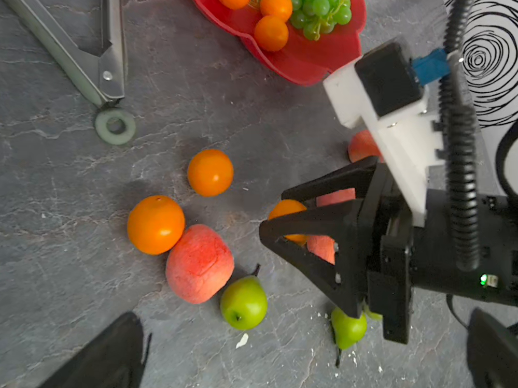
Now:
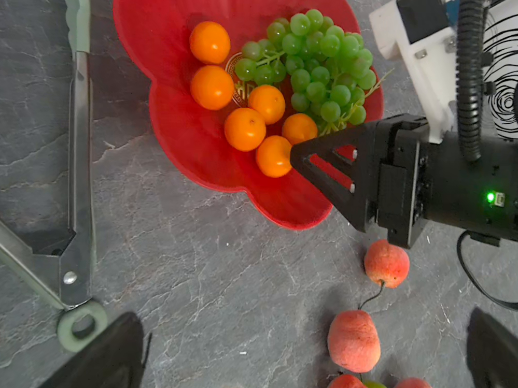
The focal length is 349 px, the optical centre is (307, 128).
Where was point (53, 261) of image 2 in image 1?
[93, 60]
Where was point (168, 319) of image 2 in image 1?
[184, 144]
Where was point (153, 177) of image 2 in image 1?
[169, 32]
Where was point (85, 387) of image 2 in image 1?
on the gripper
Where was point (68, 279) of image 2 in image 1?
[106, 77]
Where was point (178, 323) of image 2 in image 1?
[192, 150]
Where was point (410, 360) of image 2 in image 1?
hidden
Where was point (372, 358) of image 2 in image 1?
hidden
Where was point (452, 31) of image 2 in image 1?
moved
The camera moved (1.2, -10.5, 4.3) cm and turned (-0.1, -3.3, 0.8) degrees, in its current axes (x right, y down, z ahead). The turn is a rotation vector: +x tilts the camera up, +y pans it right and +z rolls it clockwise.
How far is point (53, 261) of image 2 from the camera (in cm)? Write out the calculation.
In image 1: (93, 60)
Lens distortion: small, but non-square pixels can throw off triangulation
Depth by eye ≈ 18.3 cm
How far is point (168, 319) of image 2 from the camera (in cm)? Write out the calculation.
In image 1: (184, 144)
Lens distortion: small, but non-square pixels can throw off triangulation
Depth by eye ≈ 22.8 cm
